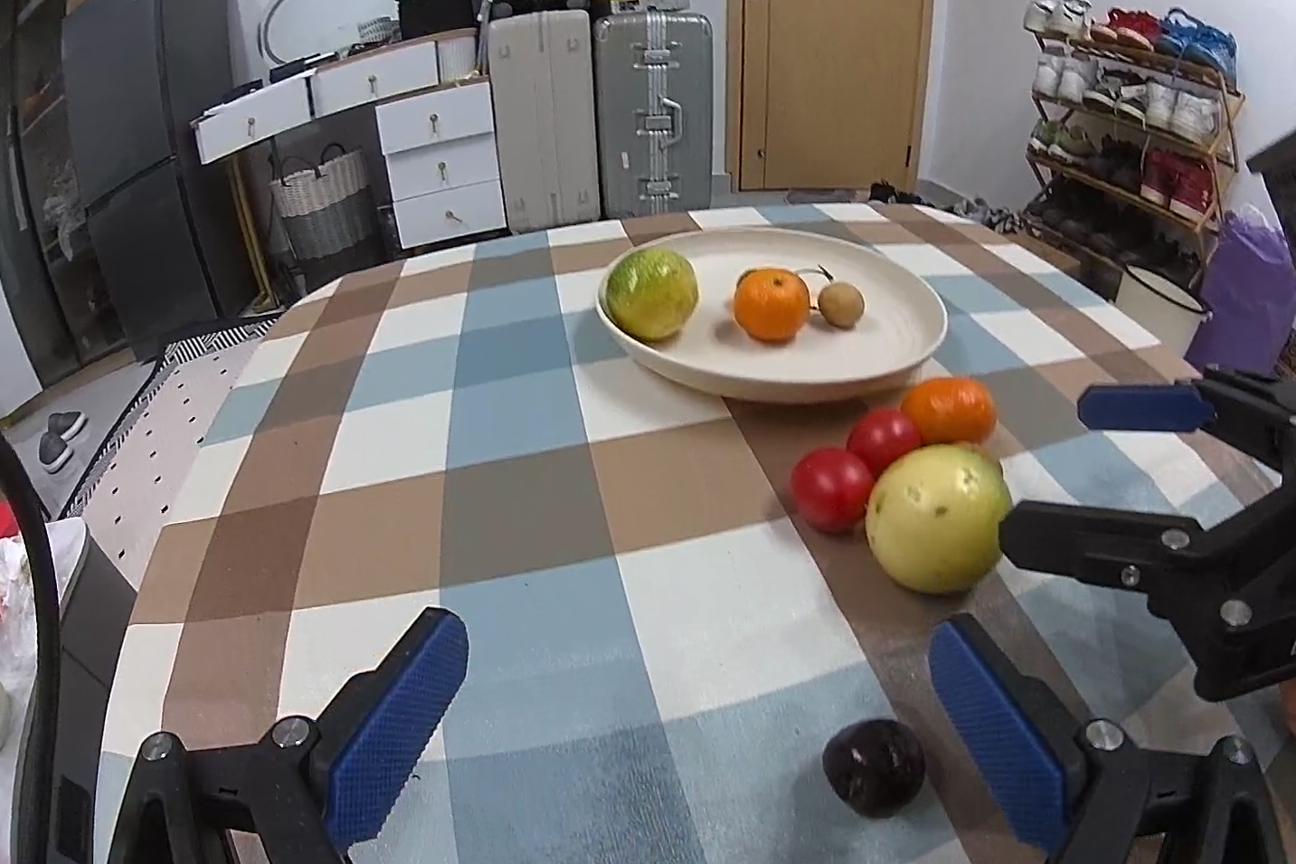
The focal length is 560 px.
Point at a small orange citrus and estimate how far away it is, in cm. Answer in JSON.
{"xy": [770, 299], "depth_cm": 27.7}
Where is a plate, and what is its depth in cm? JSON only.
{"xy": [801, 360], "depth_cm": 28.7}
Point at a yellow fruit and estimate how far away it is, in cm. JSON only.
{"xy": [937, 507], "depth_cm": 15.3}
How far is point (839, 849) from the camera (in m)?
0.116
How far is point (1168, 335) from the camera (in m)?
0.904
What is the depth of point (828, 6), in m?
1.672
